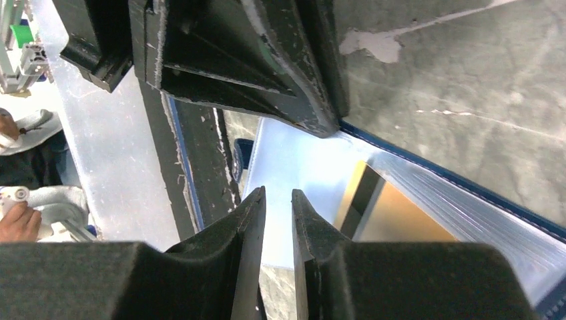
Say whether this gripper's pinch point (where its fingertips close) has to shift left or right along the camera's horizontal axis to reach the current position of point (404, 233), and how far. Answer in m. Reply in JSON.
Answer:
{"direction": "right", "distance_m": 0.055}

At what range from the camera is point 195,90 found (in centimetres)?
12.0

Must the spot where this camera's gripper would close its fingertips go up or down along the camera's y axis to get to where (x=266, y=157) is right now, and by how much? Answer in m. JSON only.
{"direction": "up", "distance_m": 0.019}

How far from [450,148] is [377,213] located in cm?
4.2

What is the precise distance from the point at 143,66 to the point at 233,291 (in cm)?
8.1

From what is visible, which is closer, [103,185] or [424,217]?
[424,217]

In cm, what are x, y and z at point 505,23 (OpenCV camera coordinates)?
(7.4, -4.6, 9.8)

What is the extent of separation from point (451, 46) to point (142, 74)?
0.117m

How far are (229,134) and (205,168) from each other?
0.171ft

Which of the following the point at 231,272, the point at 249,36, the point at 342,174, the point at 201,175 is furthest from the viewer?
the point at 201,175

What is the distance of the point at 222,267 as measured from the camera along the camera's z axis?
0.057 meters

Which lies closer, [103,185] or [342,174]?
[342,174]

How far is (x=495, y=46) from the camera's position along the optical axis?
0.333ft

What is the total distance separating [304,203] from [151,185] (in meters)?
0.280

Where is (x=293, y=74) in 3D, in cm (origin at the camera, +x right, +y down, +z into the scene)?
(0.2, -2.8, 9.5)

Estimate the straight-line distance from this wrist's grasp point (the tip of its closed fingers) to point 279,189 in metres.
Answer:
0.022

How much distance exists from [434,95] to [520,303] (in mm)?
105

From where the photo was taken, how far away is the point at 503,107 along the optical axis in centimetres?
10.4

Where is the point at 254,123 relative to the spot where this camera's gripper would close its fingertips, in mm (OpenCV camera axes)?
(-17, -42, 47)

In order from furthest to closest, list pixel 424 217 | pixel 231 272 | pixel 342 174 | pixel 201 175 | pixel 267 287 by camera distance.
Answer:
pixel 201 175, pixel 267 287, pixel 342 174, pixel 424 217, pixel 231 272

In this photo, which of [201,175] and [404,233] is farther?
[201,175]

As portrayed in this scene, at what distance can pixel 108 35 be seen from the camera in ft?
0.296

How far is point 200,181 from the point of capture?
266mm

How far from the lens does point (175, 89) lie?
11.6 centimetres

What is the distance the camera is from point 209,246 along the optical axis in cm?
7.5

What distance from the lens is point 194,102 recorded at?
0.121 m

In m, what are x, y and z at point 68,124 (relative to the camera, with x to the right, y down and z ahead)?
(-0.423, -0.066, 0.552)
